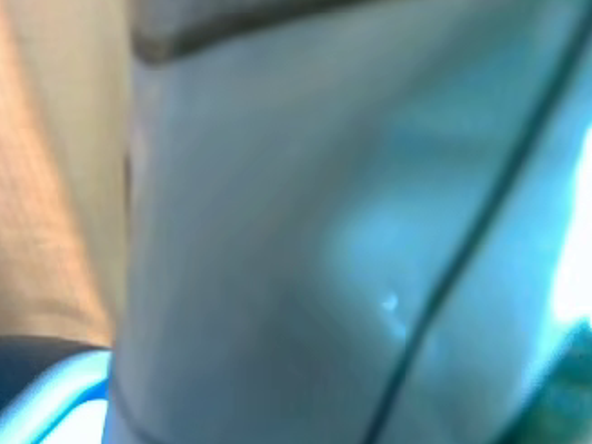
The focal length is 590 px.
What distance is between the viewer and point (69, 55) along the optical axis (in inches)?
9.90

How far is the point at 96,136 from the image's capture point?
0.870 ft

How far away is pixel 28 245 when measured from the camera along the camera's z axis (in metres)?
0.255

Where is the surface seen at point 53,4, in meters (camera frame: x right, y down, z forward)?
(-0.102, -0.091, 0.243)

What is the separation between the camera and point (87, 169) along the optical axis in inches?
10.77

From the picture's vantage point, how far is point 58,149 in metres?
0.270

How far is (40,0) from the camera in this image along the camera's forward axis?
0.800 feet

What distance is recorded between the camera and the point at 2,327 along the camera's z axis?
24.0cm

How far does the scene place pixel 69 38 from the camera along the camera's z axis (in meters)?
0.248

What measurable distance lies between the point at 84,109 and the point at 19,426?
15.3 cm

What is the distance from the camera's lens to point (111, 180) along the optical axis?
0.897 feet

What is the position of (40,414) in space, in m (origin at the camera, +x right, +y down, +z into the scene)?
(-0.068, 0.052, 0.155)

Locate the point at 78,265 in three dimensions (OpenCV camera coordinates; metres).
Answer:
(-0.106, 0.021, 0.283)
